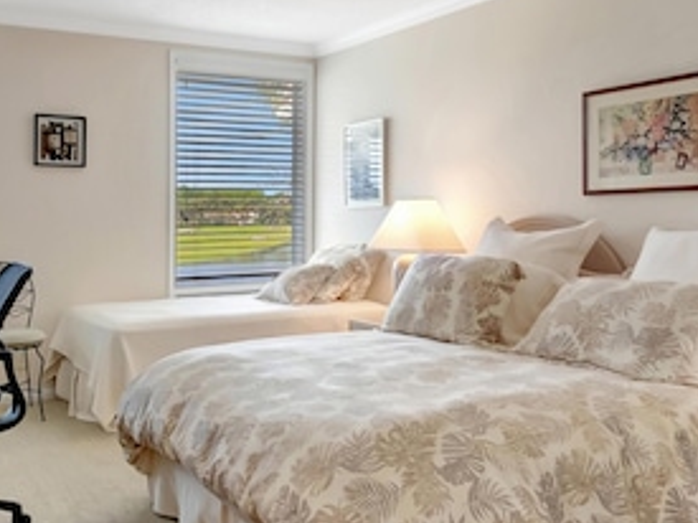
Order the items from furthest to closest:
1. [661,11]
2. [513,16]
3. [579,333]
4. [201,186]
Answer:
[201,186] > [513,16] > [661,11] > [579,333]

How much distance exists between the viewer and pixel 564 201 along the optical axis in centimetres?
416

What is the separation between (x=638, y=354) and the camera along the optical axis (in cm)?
294

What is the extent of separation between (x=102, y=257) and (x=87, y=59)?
137cm

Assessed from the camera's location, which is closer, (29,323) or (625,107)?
(625,107)

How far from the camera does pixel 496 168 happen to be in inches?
179

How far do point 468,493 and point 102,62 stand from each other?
4.00m

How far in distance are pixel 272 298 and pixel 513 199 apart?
172 centimetres

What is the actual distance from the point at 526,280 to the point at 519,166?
3.19 ft

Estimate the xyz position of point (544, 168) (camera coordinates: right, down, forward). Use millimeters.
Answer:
(1013, -507, 4256)

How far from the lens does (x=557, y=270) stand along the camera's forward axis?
12.8 ft

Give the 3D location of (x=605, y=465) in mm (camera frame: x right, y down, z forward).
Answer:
(726, 585, 2444)

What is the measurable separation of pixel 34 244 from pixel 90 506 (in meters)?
2.21

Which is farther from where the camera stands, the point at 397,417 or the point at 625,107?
the point at 625,107

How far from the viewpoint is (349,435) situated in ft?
7.23

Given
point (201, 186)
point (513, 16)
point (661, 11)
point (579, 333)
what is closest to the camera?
point (579, 333)

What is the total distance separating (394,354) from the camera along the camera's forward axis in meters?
3.19

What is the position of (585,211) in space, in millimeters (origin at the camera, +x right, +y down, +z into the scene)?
(1158, -265, 4077)

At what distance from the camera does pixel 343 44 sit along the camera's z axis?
5.67m

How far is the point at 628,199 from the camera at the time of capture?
390 centimetres

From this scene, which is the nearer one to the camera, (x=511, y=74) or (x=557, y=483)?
(x=557, y=483)

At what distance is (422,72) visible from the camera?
16.3 ft

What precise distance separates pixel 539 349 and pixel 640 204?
1.07 metres
